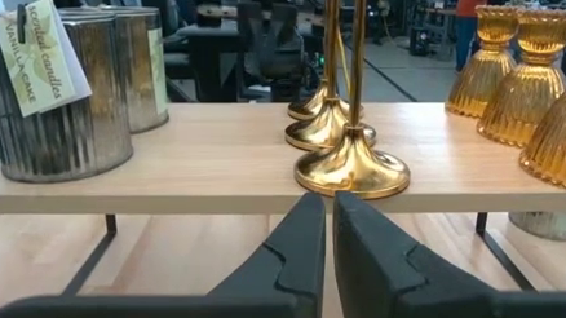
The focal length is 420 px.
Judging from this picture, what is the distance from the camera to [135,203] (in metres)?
0.23

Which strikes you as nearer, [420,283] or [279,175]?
[420,283]

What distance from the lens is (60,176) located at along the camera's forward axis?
0.24 metres

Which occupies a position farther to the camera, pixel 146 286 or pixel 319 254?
pixel 146 286

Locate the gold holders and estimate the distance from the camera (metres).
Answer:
(352, 166), 0.229 metres

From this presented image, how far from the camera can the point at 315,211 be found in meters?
0.09

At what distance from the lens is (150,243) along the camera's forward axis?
447 mm

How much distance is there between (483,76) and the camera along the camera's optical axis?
35.4cm

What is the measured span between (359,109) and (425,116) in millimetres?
148

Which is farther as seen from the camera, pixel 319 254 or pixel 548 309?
pixel 319 254

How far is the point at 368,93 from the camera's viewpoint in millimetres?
4163

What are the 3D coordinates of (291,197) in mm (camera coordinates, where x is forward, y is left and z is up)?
(229, -5, -20)

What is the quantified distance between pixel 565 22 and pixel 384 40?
244.37 inches

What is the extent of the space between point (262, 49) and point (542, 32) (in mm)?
290

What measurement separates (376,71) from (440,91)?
105.6 centimetres

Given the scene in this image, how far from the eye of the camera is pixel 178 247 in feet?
1.45

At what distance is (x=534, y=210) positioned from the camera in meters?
0.23

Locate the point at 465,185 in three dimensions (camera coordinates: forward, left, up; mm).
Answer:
(237, -104, -15)
